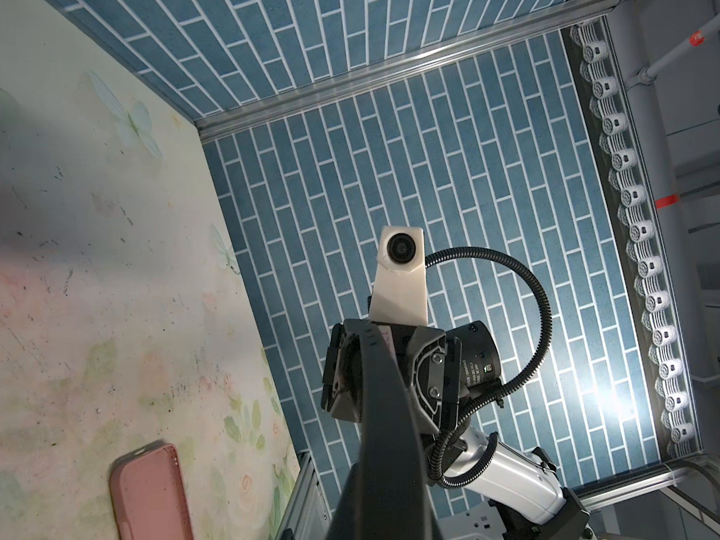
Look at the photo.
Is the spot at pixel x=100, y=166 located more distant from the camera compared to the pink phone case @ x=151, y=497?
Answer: Yep
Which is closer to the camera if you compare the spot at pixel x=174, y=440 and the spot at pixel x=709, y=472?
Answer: spot at pixel x=174, y=440
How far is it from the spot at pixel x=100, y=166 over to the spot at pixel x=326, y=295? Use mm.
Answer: 445
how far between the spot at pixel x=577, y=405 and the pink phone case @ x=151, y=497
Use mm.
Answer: 830
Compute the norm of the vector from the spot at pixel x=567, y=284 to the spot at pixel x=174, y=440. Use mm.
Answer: 789
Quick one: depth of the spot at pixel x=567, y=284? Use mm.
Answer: 703
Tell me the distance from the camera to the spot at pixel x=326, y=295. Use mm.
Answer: 738
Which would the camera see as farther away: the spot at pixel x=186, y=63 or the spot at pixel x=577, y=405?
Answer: spot at pixel x=577, y=405
